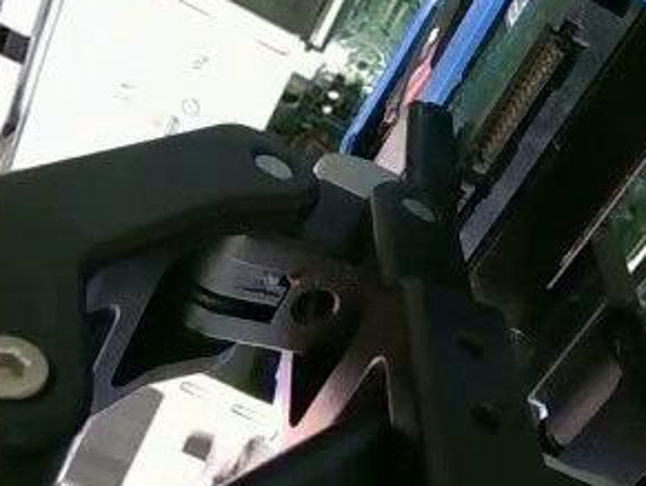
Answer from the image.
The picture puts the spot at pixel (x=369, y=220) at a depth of 11.3 centimetres.
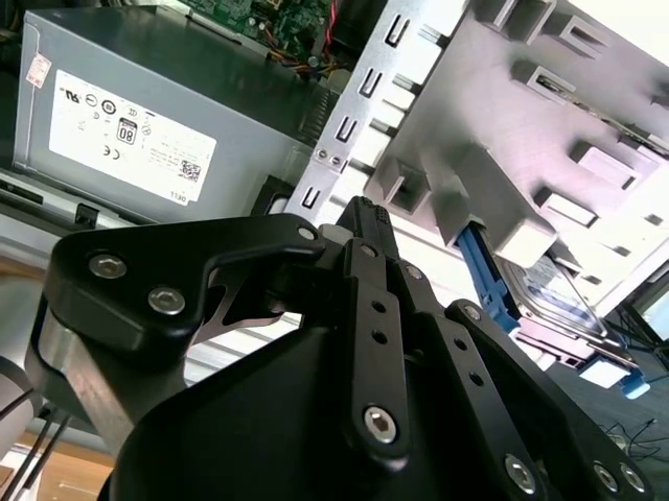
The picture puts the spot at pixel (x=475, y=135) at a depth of 34.8 centimetres.
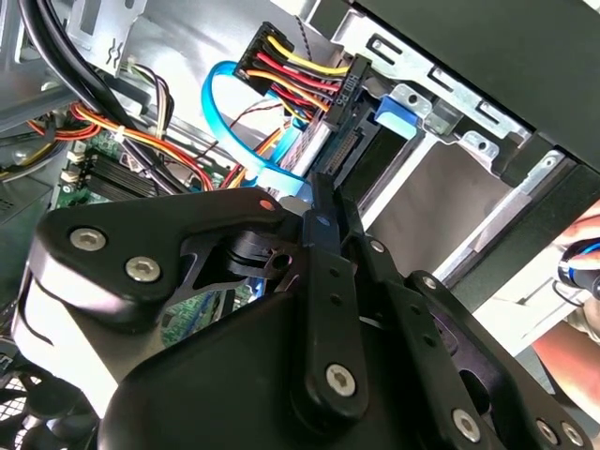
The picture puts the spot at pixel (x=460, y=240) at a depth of 17.1 centimetres.
